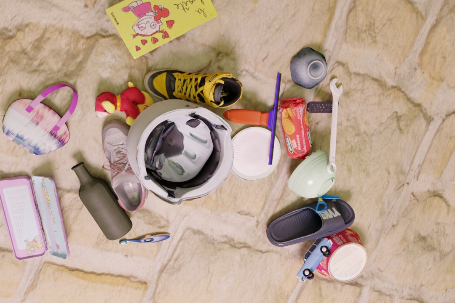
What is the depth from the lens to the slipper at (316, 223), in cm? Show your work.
Edge pixels: (266, 232), (354, 211)
Actual size parallel to the image plane ≈ 26.1 cm
Size in the image = √((354 − 266)² + (232 − 211)²) = 90 px
Focal length ≈ 390 px
Distance = focal length × actual size / size in the image = 390 × 26.1 / 90 = 113.1 cm
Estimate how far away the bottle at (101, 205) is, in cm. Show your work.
Edge pixels: (76, 164), (123, 236)
Actual size parallel to the image plane ≈ 21.3 cm
Size in the image = √((123 − 76)² + (236 − 164)²) = 86 px
Distance = focal length × actual size / size in the image = 390 × 21.3 / 86 = 96.6 cm
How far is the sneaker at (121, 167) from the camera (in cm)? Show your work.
Edge pixels: (108, 121), (134, 211)
Actual size parallel to the image plane ≈ 23.0 cm
Size in the image = √((134 − 108)² + (211 − 121)²) = 94 px
Distance = focal length × actual size / size in the image = 390 × 23.0 / 94 = 95.4 cm
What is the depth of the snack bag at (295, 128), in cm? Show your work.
Edge pixels: (291, 98), (300, 159)
Actual size parallel to the image plane ≈ 16.9 cm
Size in the image = √((300 − 291)² + (159 − 98)²) = 62 px
Distance = focal length × actual size / size in the image = 390 × 16.9 / 62 = 106.3 cm
